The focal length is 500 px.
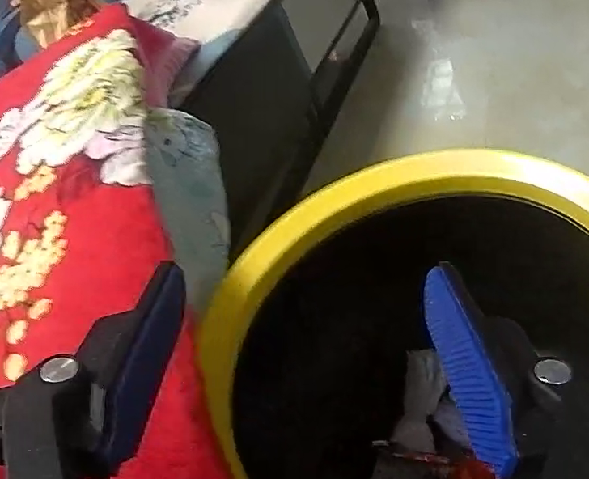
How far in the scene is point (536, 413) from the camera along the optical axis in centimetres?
7.0

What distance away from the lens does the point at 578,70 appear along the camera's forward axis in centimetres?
102.1

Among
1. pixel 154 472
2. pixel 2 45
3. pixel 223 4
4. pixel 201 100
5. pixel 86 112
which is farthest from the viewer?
pixel 2 45

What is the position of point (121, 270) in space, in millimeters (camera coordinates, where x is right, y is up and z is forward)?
(-98, -20, 272)

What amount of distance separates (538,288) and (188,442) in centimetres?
24.9

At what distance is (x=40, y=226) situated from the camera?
1.090 feet

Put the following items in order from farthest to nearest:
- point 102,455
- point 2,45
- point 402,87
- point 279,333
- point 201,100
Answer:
point 2,45
point 402,87
point 201,100
point 279,333
point 102,455

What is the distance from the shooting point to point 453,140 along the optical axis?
1.058 metres

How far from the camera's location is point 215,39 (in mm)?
826

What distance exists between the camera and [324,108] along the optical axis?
1.192m

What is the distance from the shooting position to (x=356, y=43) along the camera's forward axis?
1.337 m

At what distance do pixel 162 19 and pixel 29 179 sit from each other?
780 millimetres

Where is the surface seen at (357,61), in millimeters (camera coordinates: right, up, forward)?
(181, 506, 1353)

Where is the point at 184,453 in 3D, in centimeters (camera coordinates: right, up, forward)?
(-4.5, -9.0, 18.8)

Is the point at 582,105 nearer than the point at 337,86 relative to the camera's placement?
Yes

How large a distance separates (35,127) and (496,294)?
45.1cm

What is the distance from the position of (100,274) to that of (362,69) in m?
1.250

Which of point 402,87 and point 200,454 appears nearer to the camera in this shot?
point 200,454

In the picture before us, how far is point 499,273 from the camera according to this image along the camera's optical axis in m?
0.337

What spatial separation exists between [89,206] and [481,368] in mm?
298

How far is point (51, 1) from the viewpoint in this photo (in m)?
0.916

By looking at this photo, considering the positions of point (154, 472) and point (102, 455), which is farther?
point (154, 472)

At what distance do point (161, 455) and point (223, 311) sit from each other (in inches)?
5.15
